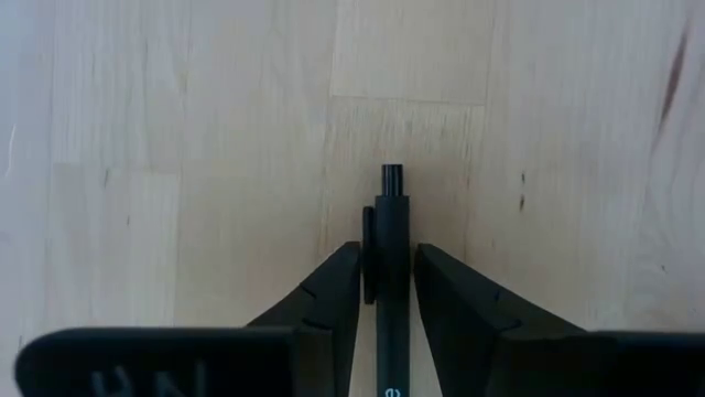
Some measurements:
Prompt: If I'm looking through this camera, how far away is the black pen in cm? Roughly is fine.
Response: 9

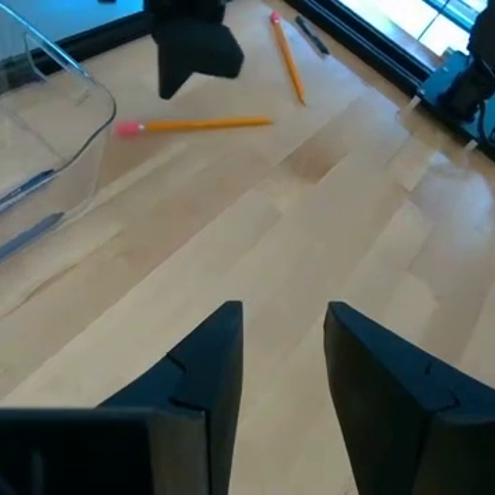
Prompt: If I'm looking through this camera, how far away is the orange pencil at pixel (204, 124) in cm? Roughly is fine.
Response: 51

